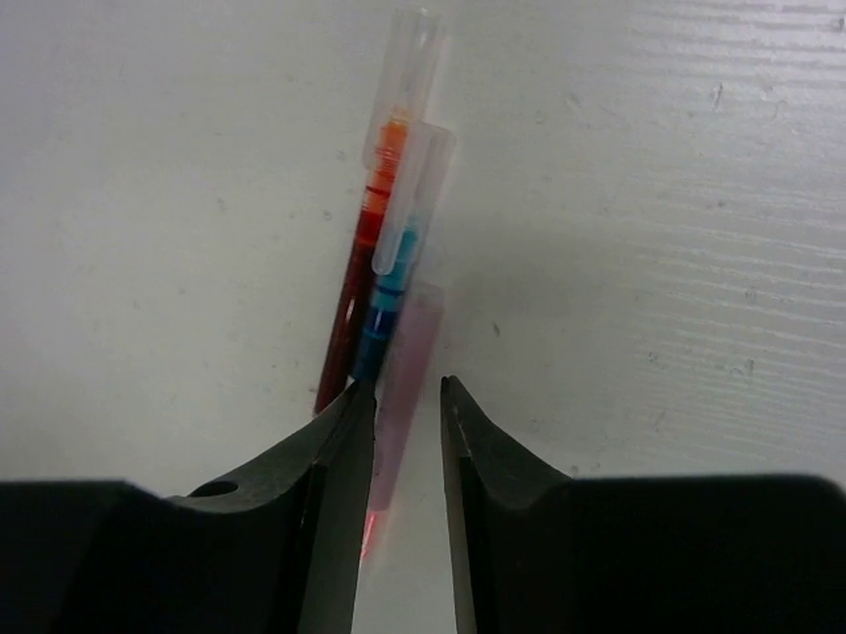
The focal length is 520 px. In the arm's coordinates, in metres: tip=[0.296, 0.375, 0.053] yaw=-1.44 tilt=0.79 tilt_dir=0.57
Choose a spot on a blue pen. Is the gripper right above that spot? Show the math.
Blue pen: pixel (430, 144)
Going straight down, the gripper lands at: (433, 371)
Error right in the image ≈ 0.001 m
Error up in the image ≈ 0.068 m
Image right, in the arm's axes = (cos(yaw), sin(yaw)) = (cos(-1.44), sin(-1.44)) = (0.130, -0.991)
Image up, in the arm's axes = (-sin(yaw), cos(yaw)) = (0.991, 0.130)
Move = error right × image right + error up × image up = 0.001 × (0.130, -0.991) + 0.068 × (0.991, 0.130) = (0.068, 0.008) m
Target = tip + move = (0.296, 0.375) + (0.068, 0.008) = (0.364, 0.383) m
Distance to move = √(0.068² + 0.008²) = 0.068 m
Lined up (within 0.02 m)? 0.068 ≥ 0.02, so no
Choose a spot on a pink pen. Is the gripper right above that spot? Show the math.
Pink pen: pixel (415, 333)
Going straight down, the gripper lands at: (433, 371)
Error right in the image ≈ -0.006 m
Error up in the image ≈ 0.012 m
Image right, in the arm's axes = (cos(yaw), sin(yaw)) = (cos(-1.44), sin(-1.44)) = (0.130, -0.991)
Image up, in the arm's axes = (-sin(yaw), cos(yaw)) = (0.991, 0.130)
Move = error right × image right + error up × image up = -0.006 × (0.130, -0.991) + 0.012 × (0.991, 0.130) = (0.011, 0.008) m
Target = tip + move = (0.296, 0.375) + (0.011, 0.008) = (0.307, 0.383) m
Distance to move = √(0.011² + 0.008²) = 0.014 m
Lined up (within 0.02 m)? 0.014 < 0.02, so yes
